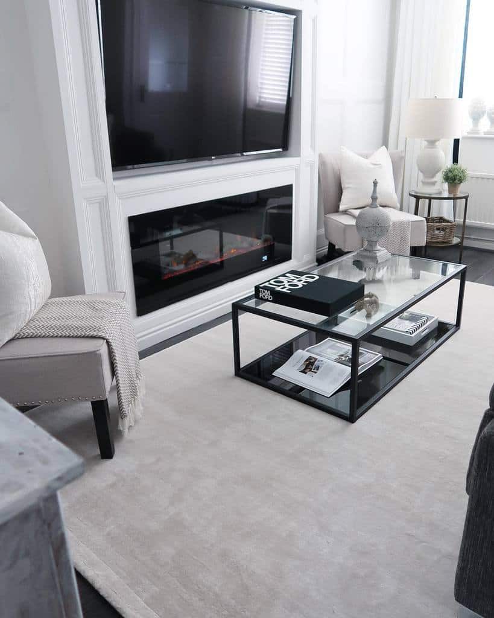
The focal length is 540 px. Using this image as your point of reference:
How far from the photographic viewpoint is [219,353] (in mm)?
2904

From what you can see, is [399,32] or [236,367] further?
[399,32]

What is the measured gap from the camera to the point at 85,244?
2584mm

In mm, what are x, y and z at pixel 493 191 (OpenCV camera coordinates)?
(2094, -996, 4613)

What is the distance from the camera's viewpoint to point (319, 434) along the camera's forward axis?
2170 mm

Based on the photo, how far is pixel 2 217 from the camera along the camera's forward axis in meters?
2.12

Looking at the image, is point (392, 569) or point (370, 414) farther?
point (370, 414)

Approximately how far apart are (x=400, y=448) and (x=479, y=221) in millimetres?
3330

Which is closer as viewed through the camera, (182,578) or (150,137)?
(182,578)

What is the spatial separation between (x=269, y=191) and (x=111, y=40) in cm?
146

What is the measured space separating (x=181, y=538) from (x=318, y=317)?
43.8 inches

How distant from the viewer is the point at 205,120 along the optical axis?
3168 millimetres

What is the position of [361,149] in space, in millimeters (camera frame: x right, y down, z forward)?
(1003, -1403, 4781)

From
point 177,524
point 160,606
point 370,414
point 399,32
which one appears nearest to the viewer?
point 160,606

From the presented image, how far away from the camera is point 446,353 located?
110 inches

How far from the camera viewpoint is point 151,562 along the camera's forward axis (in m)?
1.57

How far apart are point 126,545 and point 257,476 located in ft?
1.67

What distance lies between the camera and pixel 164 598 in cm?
146

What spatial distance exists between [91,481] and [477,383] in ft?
5.71

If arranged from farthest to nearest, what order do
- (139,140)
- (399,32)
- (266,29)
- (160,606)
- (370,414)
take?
1. (399,32)
2. (266,29)
3. (139,140)
4. (370,414)
5. (160,606)

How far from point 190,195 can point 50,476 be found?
2705mm

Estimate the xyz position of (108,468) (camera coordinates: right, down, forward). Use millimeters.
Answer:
(-509, 585, 2002)

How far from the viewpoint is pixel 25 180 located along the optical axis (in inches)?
98.2
